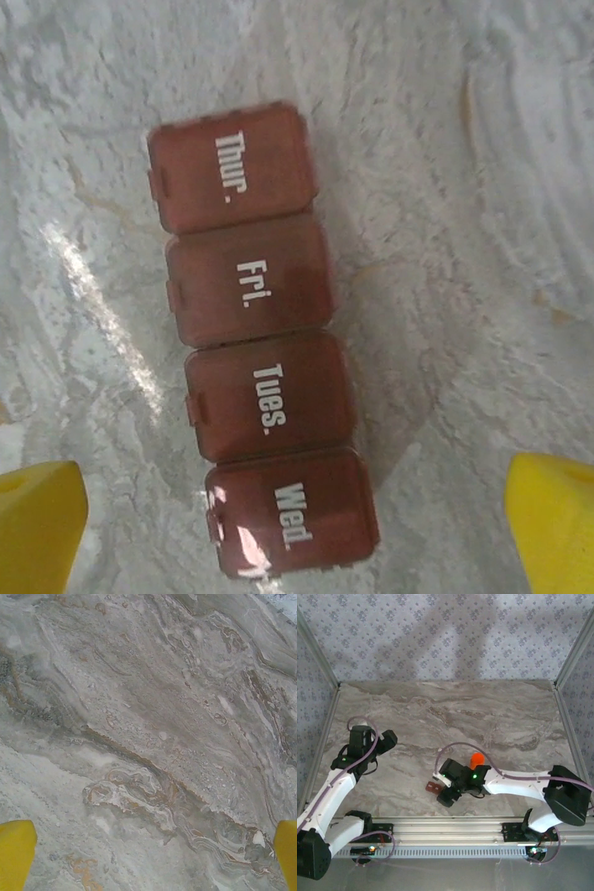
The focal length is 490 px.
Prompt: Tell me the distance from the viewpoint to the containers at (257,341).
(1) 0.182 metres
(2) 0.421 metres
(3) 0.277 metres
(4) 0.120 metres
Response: (4) 0.120 metres

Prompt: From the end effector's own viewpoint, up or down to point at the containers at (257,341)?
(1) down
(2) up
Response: (2) up

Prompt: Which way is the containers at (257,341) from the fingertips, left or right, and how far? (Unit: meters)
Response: left: 0.009 metres

